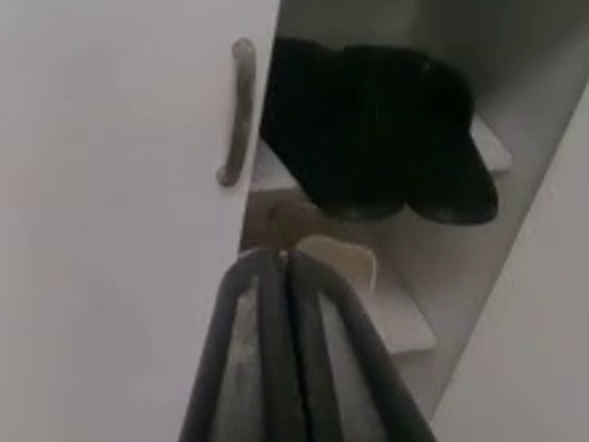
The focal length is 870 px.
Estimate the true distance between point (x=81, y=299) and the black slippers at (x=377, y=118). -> ~26.6 cm
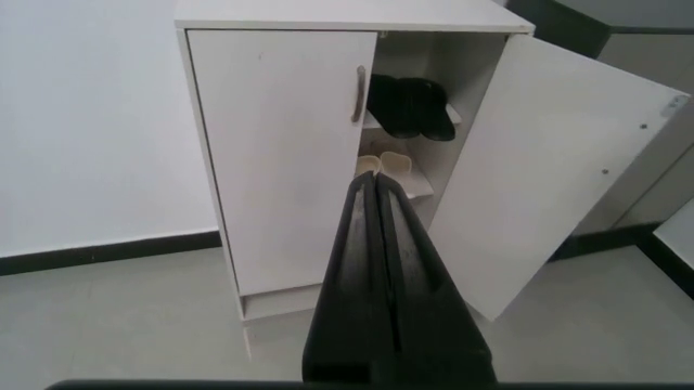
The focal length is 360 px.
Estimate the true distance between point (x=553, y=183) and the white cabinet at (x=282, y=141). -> ~46.3 cm
